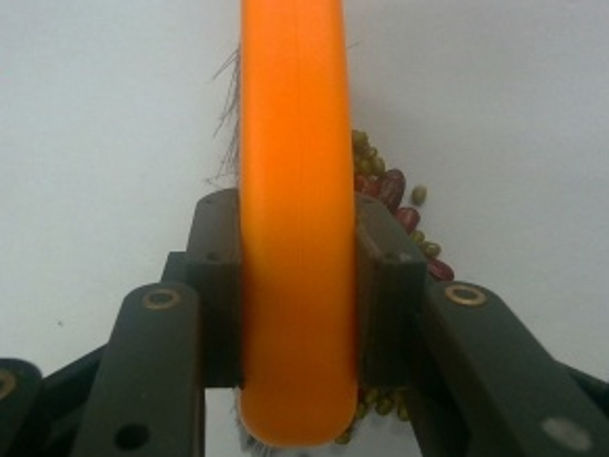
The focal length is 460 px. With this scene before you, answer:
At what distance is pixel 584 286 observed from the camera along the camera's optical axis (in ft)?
0.412

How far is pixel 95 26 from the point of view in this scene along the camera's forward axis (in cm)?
20.2

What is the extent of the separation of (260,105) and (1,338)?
158mm

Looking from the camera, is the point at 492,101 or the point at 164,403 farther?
the point at 492,101

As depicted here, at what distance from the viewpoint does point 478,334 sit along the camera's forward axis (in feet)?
0.222

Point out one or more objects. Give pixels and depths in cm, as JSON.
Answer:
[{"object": "brush", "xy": [296, 221], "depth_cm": 8.8}]

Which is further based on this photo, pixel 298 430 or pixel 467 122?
pixel 467 122

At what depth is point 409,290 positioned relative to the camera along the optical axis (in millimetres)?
80

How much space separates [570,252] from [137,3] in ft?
0.635

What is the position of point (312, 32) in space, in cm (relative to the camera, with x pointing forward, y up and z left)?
(9.5, 4.1, -0.1)

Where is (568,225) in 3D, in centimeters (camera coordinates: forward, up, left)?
(13.0, 0.1, -7.0)

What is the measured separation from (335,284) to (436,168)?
2.79 inches

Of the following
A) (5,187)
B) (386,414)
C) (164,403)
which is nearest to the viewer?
(164,403)

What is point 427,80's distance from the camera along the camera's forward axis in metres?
0.151

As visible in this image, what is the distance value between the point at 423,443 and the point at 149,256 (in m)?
0.117

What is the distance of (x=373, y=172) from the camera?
0.475 feet

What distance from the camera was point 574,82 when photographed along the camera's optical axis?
0.139m

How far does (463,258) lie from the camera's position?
0.134 meters
